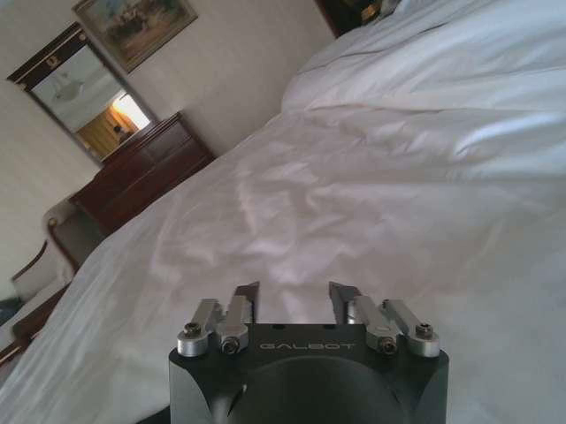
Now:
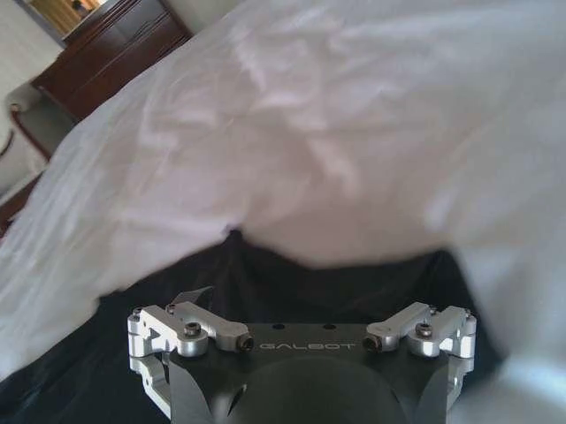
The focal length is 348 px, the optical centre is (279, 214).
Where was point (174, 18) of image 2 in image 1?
[198, 142]
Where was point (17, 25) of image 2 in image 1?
[66, 152]
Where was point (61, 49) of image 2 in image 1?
[99, 169]
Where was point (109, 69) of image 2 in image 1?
[137, 184]
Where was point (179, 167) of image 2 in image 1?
[178, 306]
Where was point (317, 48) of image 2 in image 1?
[297, 201]
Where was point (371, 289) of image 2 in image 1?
out of view
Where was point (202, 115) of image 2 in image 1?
[204, 252]
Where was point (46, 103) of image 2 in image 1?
[80, 217]
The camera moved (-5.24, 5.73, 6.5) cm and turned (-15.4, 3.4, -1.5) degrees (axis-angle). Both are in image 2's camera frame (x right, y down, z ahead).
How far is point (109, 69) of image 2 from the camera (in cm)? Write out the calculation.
Same point in image 1: (137, 184)
Lens distortion: small
With the camera's turn undone = (137, 184) rotated by (15.4, -3.4, 1.5) degrees = (104, 78)
Shift in y = 78 − 69 = 9 px, too small to triangulate
Depth ≈ 246.4 cm
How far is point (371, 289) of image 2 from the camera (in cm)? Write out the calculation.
Same point in image 1: out of view, so can't triangulate
Depth ≈ 21.9 cm
